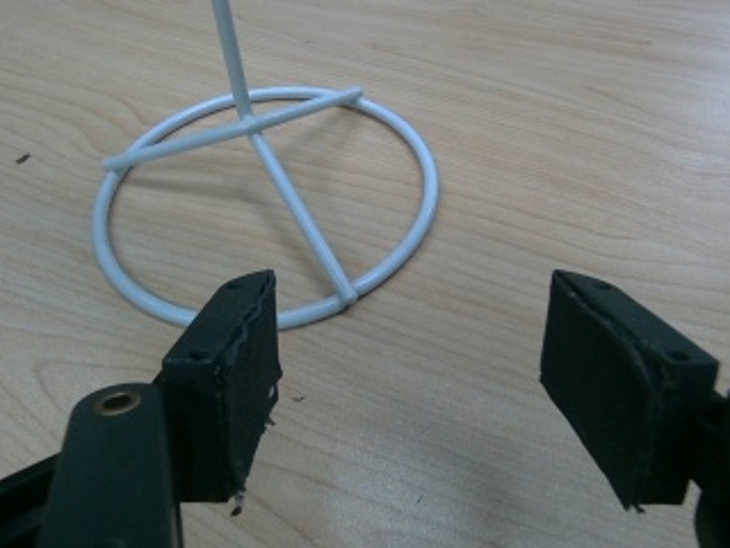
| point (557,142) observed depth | 21.5 centimetres |
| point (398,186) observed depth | 20.1 centimetres |
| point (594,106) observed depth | 23.1 centimetres |
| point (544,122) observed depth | 22.5 centimetres |
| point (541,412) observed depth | 14.1 centimetres |
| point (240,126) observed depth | 18.0 centimetres |
